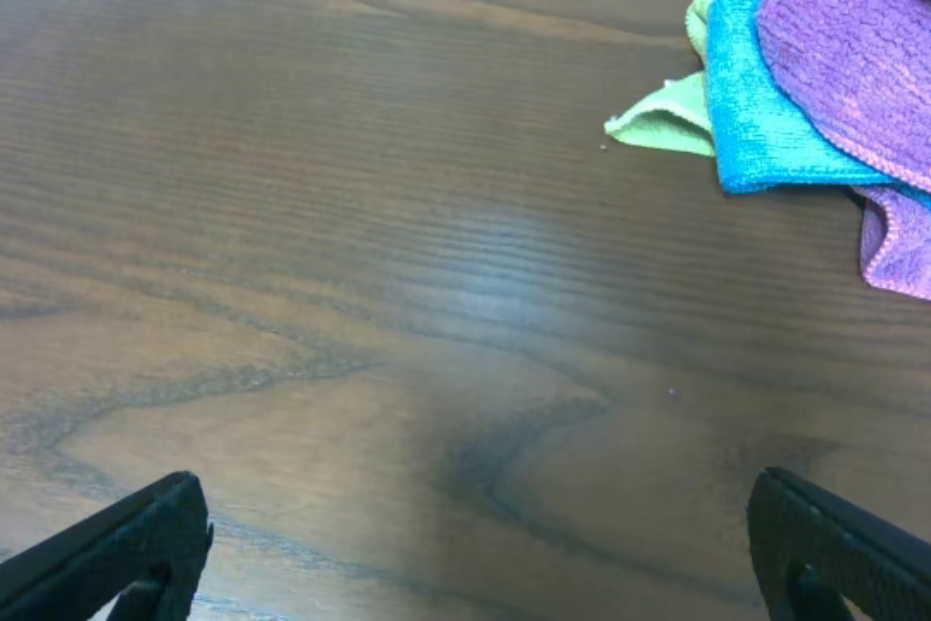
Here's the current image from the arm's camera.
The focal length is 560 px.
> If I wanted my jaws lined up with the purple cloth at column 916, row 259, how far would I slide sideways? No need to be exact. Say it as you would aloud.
right by one hundred seventy-two millimetres
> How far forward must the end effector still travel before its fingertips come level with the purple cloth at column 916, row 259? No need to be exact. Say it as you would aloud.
one hundred thirty-two millimetres
